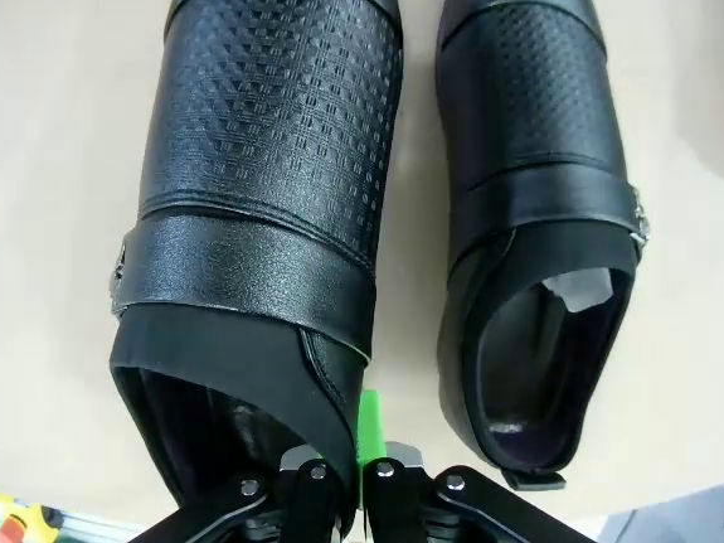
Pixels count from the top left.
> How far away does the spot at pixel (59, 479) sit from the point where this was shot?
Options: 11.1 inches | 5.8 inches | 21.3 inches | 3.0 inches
11.1 inches
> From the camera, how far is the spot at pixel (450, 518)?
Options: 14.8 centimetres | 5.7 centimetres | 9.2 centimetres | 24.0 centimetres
9.2 centimetres
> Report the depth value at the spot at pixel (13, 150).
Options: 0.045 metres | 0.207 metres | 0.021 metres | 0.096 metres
0.207 metres
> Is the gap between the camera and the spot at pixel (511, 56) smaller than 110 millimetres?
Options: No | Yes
No
